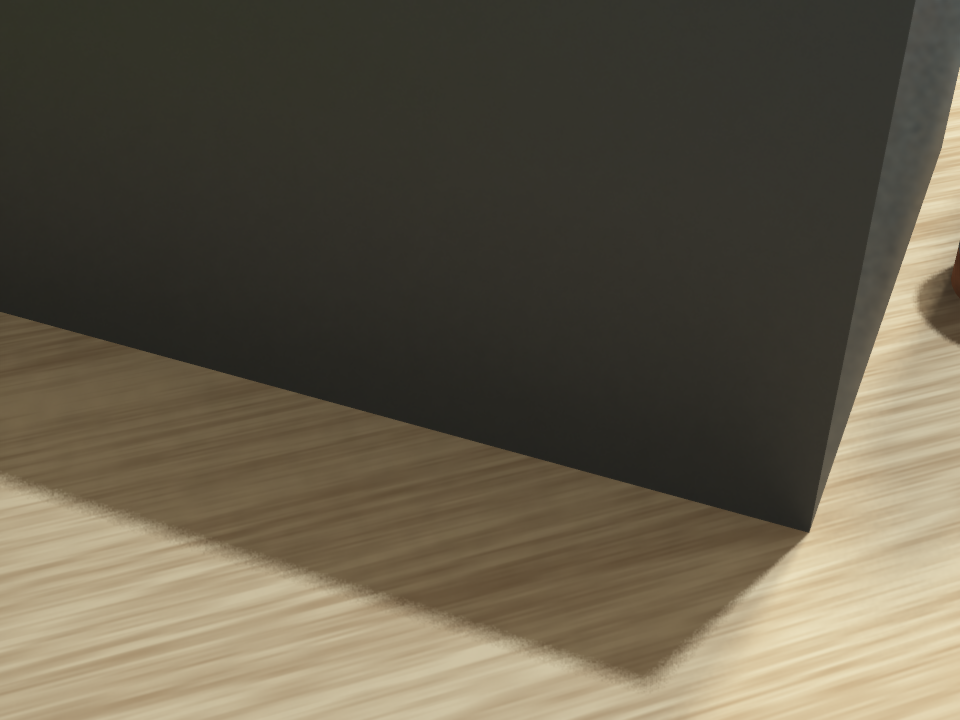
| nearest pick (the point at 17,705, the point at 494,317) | The point at 17,705. |
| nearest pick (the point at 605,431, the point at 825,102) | The point at 825,102. |
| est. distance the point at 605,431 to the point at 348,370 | 92 millimeters. |
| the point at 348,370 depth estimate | 480 millimeters. |
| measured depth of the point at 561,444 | 459 millimeters. |
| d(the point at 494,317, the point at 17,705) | 179 millimeters. |
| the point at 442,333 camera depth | 455 millimeters. |
